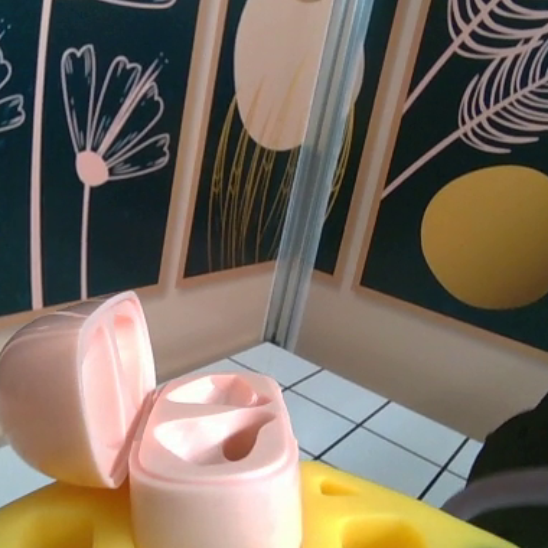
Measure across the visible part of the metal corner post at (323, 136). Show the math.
Real size ≈ 5.3 cm
Opposite edges: (306, 133), (342, 141)
Size in the image = √((342 - 306)² + (141 - 133)²) = 37 px
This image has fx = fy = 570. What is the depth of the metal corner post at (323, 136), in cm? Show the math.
Distance = focal length × real size / size in the image = 570 × 5.3 / 37 = 81.6 cm
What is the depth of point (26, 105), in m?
0.466
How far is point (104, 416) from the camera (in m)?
0.072
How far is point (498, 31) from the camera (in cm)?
66.6
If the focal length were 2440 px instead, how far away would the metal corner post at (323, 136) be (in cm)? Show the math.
Distance = focal length × real size / size in the image = 2440 × 5.3 / 37 = 349.5 cm
